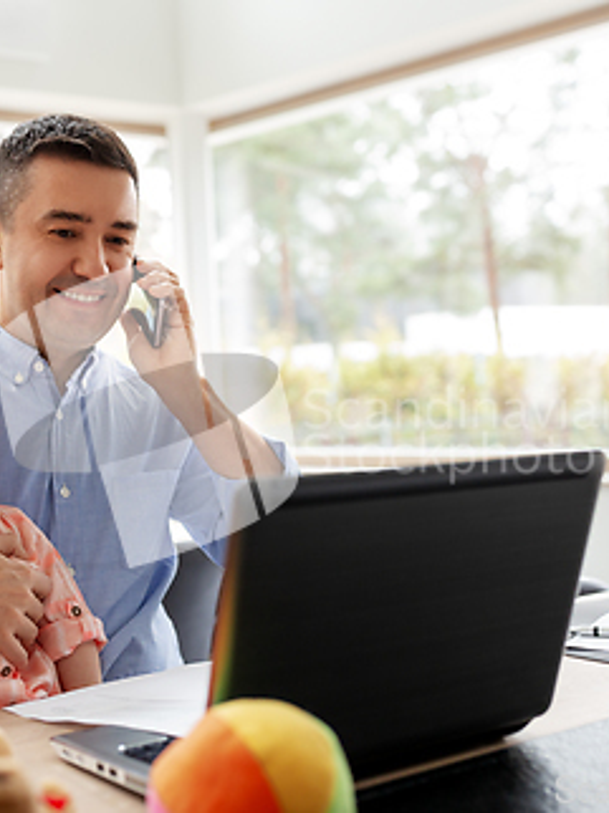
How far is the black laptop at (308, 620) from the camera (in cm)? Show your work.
Endpoints: (57, 739), (555, 691)
Actual size ≈ 35.6 cm
Size in the image = √((555 - 57)² + (739 - 691)²) = 500 px
Focal length ≈ 1090 px
Distance = focal length · actual size / size in the image = 1090 · 35.6 / 500 = 77.6 cm
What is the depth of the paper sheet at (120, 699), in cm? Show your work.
Endpoints: (4, 709), (210, 665)
Actual size ≈ 20.3 cm
Size in the image = √((210 - 4)² + (709 - 665)²) = 211 px
Distance = focal length · actual size / size in the image = 1090 · 20.3 / 211 = 104.9 cm
